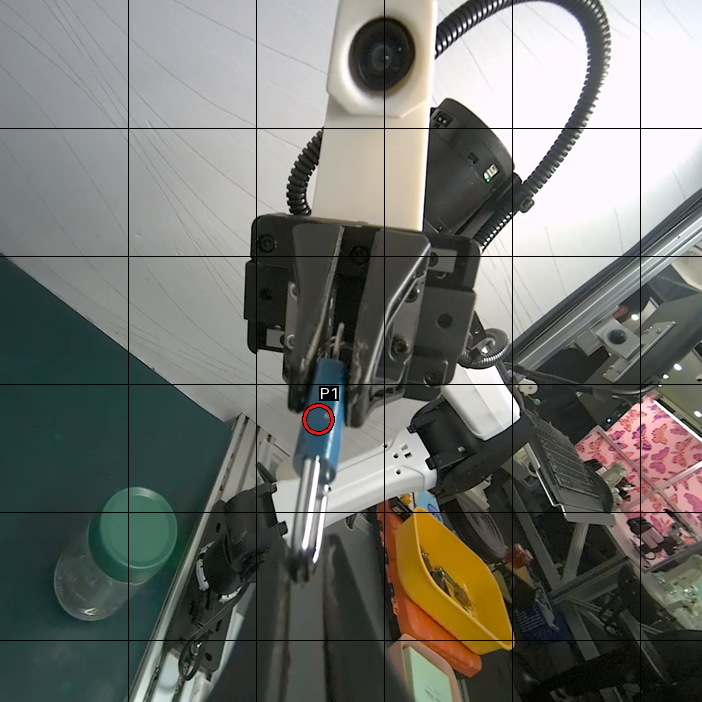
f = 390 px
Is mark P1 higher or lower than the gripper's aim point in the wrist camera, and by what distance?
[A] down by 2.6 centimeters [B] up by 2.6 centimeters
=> B
